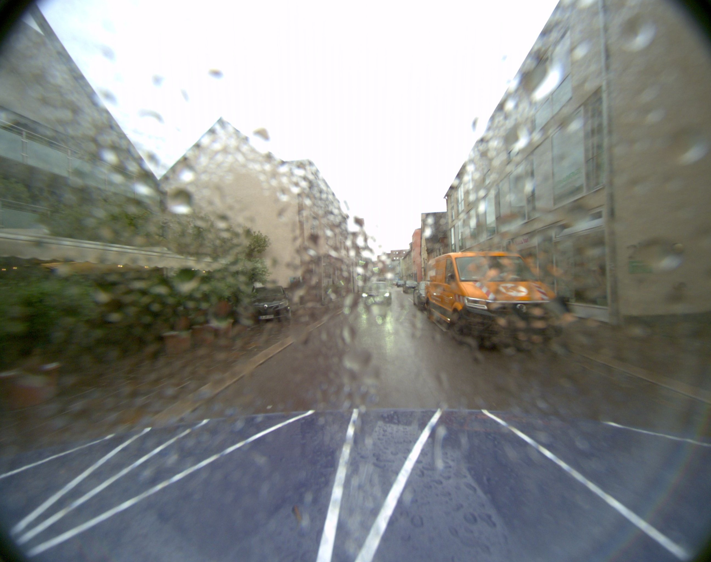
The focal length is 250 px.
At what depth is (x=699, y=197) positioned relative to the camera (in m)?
5.89

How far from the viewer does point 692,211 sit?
232 inches

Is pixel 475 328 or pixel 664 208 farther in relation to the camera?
pixel 664 208

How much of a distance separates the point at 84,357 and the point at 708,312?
15.1m

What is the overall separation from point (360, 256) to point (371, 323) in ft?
91.0

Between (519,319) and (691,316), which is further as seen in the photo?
(691,316)

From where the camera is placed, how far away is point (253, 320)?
9105 millimetres

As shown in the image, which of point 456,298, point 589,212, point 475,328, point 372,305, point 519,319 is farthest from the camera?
point 372,305

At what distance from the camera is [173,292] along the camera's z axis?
5270 millimetres

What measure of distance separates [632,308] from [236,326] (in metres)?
10.5

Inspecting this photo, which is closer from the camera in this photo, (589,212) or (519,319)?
(519,319)

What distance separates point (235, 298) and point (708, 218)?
11.9 m

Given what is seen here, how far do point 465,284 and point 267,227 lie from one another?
11.7m

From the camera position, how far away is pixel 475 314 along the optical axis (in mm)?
5370

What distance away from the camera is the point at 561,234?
28.1ft

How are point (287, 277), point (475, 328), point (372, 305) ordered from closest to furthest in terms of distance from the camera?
point (475, 328) → point (287, 277) → point (372, 305)

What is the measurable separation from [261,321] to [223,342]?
217cm

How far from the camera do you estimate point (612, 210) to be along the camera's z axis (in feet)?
20.5

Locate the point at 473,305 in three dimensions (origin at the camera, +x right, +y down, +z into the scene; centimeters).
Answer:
(247, 45, 527)

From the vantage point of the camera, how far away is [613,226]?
6227mm

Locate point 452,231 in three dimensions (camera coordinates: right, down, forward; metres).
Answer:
(9.41, -5.19, 24.64)

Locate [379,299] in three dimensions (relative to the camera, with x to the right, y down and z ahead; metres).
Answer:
(1.42, 0.98, 15.59)

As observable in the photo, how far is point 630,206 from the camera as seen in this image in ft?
20.0
